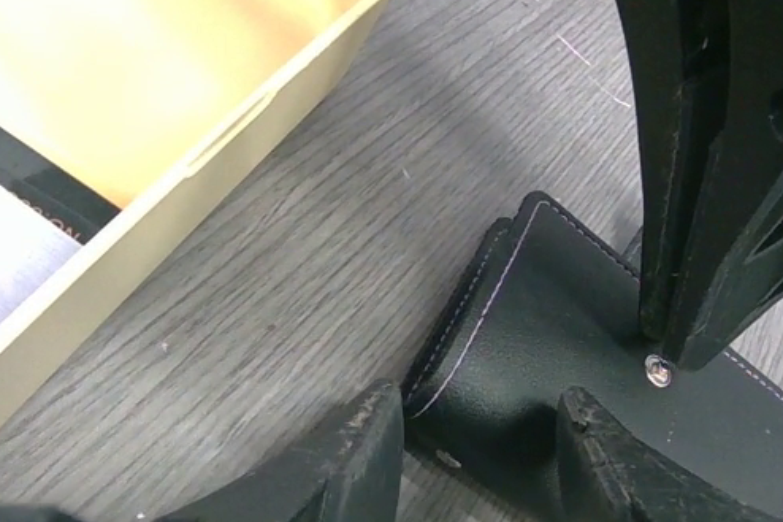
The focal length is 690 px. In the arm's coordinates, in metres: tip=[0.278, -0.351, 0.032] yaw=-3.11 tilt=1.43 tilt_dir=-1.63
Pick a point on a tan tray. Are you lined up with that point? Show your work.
Tan tray: at (244, 7)
Where the gripper would land if lowered vertically: (478, 399)
Gap right in the image ≈ -0.066 m
Gap up in the image ≈ 0.095 m
Image right, in the arm's axes = (cos(yaw), sin(yaw)) = (cos(-3.11), sin(-3.11)) = (-1.000, -0.032)
Image up, in the arm's axes = (-sin(yaw), cos(yaw)) = (0.032, -1.000)
Move = gap right × image right + gap up × image up = -0.066 × (-1.000, -0.032) + 0.095 × (0.032, -1.000) = (0.069, -0.093) m
New position = tip + move = (0.278, -0.351) + (0.069, -0.093) = (0.347, -0.444) m
Length of the move = √(0.069² + (-0.093)²) = 0.116 m
Lined up (within 0.02 m)? 0.116 ≥ 0.02, so no
